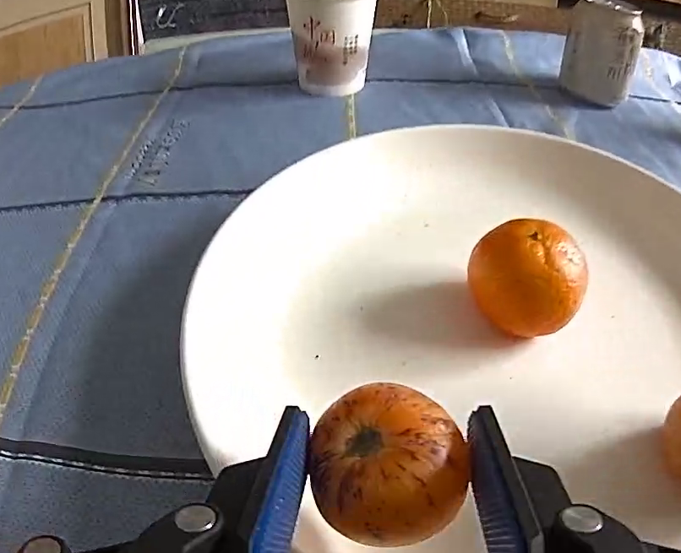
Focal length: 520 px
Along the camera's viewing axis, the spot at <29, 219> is 280 millimeters out.
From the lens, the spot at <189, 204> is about 283 millimeters away.
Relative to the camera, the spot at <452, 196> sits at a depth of 263 millimeters.
